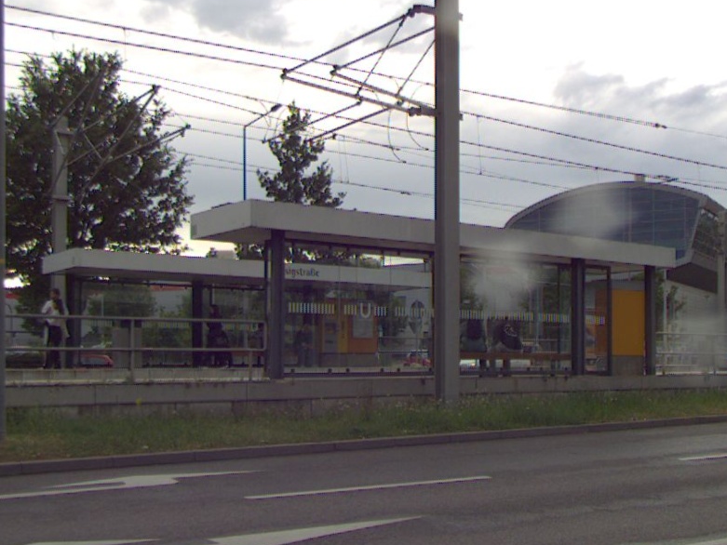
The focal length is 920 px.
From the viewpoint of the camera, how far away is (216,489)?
27.2ft

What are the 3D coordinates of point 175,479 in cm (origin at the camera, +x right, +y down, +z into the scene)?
(-183, 193, 874)

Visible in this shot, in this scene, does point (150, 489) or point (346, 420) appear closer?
point (150, 489)

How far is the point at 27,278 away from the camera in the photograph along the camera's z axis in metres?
38.4

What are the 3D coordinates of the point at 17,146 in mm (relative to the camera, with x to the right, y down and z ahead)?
(-12882, -4483, 34001)

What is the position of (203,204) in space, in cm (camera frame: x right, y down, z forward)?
(-264, -107, 1514)

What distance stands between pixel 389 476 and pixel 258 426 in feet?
10.1

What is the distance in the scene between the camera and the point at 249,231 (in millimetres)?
15595

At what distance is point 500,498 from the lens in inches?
318

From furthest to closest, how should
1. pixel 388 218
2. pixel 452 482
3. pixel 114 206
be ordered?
1. pixel 114 206
2. pixel 388 218
3. pixel 452 482

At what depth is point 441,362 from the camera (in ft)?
50.6

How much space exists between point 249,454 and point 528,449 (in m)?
3.55

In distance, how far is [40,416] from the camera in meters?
11.3

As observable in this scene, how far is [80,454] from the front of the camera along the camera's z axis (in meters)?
9.81

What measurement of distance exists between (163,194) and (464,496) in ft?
103

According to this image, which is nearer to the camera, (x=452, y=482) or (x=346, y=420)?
(x=452, y=482)

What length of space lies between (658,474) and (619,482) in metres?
0.81

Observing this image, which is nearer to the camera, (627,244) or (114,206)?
(627,244)

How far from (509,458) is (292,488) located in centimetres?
326

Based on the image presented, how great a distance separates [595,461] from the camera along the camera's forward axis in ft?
34.7

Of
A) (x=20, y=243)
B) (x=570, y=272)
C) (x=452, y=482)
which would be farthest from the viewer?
(x=20, y=243)

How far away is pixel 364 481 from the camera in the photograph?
350 inches

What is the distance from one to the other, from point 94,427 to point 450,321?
675 centimetres
